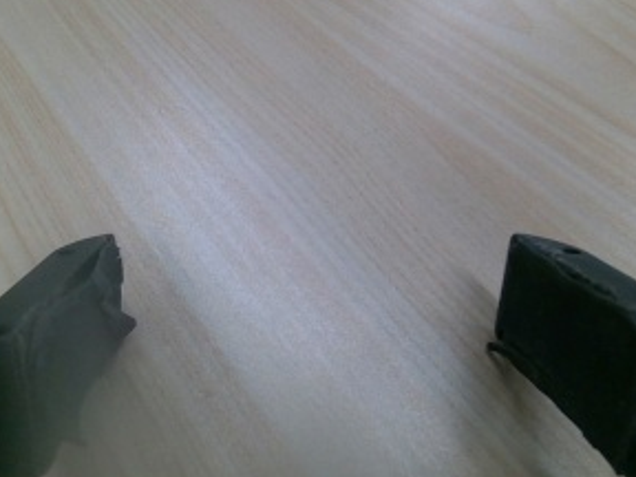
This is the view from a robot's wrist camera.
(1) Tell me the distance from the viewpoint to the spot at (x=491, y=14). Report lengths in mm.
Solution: 160 millimeters
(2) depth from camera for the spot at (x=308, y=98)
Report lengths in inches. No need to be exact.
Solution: 5 inches
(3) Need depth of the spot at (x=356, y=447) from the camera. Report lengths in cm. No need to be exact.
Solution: 10 centimeters
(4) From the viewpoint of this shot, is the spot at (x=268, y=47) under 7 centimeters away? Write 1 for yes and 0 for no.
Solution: 0
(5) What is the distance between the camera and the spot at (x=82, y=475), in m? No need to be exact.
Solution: 0.09 meters
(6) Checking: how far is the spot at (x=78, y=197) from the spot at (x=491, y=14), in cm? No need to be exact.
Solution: 14 centimeters
